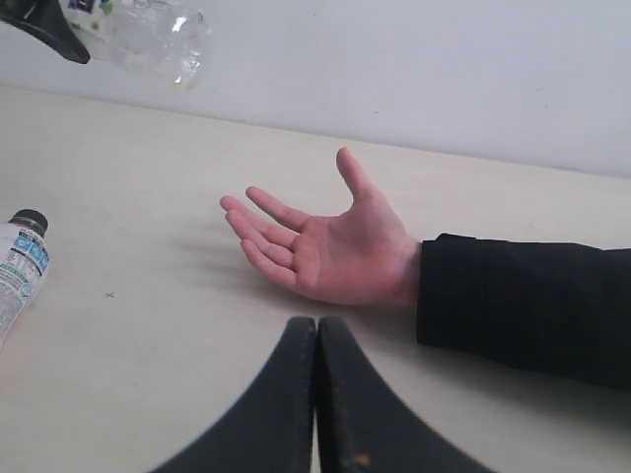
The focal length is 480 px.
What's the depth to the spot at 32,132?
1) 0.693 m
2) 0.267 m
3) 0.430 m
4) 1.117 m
1)
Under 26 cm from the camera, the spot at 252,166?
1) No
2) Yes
1)
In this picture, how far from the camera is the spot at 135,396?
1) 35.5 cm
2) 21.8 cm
1)
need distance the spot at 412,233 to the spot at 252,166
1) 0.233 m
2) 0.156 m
1)
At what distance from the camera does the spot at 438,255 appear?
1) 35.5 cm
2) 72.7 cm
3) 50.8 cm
1)
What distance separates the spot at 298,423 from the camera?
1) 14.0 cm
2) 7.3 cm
2)
